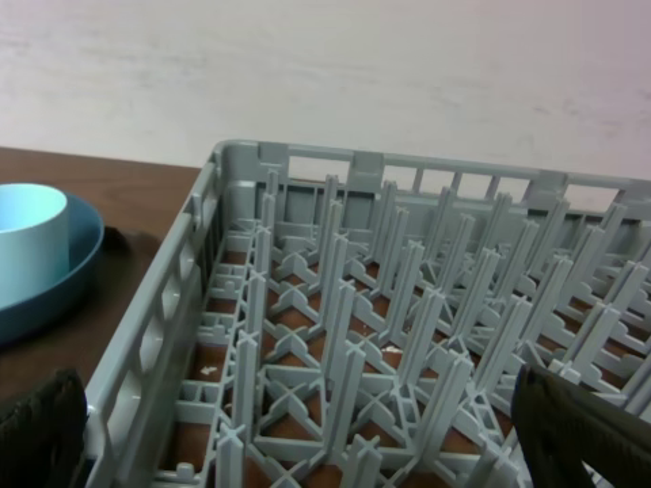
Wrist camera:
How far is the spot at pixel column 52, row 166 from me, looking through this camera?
Approx. 55.2 centimeters.

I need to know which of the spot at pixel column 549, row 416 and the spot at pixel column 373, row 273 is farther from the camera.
The spot at pixel column 373, row 273.

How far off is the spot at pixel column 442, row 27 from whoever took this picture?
Approx. 52.8 centimeters.

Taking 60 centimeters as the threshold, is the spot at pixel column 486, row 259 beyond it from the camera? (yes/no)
No.

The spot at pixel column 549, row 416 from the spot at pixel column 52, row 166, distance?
Approx. 63.2 centimeters.

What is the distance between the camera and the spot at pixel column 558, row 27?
Approx. 53.1 centimeters.

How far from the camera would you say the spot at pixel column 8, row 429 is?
Approx. 6.7 centimeters.

